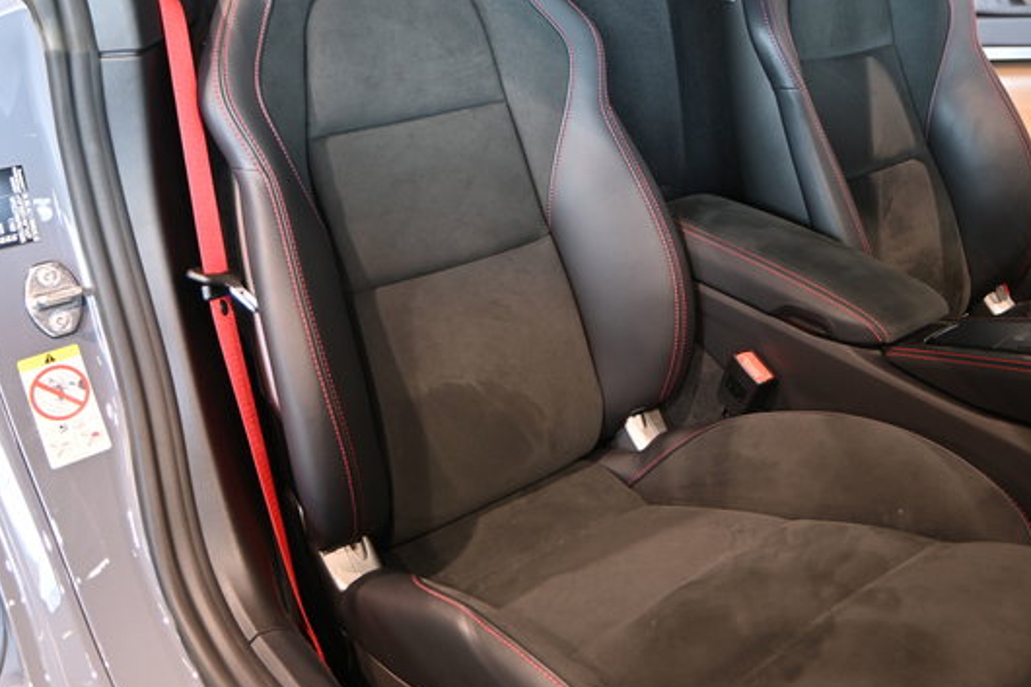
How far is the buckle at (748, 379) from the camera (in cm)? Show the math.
Edge pixels: (748, 349), (748, 413)
Real size ≈ 7.5 cm
Size in pixels = 413 - 349 = 64 px
Focal length ≈ 1000 px
Distance = focal length * real size / size in pixels = 1000 * 7.5 / 64 = 117.2 cm
